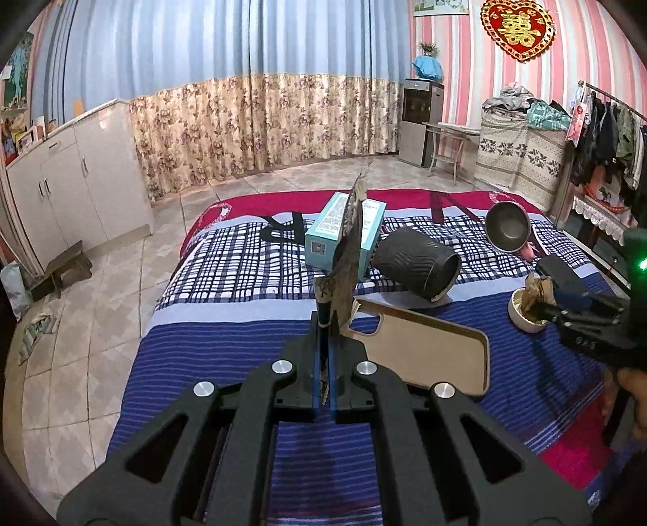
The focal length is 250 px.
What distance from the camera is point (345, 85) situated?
213.4 cm

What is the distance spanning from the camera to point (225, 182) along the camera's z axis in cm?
208.0

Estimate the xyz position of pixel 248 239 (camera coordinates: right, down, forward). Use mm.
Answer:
(-102, -24, 328)

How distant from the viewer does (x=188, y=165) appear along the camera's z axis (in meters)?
1.825

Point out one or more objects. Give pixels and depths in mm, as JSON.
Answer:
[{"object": "striped bedspread", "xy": [227, 348], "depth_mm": 200}]

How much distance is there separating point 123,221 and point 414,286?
183.5cm

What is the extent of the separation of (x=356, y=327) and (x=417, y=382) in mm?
78

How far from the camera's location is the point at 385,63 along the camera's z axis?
6.926 feet

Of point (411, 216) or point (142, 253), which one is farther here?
point (142, 253)

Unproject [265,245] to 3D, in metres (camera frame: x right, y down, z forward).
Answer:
(-0.074, -0.016, 0.316)

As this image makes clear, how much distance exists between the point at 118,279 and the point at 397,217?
140.6cm

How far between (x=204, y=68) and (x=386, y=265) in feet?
7.203

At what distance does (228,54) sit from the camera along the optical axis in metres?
1.448

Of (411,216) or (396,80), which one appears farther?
(396,80)

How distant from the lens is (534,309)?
19.9 cm

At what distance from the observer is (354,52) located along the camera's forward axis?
1937 mm

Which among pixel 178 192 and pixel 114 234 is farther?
pixel 178 192

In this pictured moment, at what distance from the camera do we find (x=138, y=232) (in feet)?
4.495
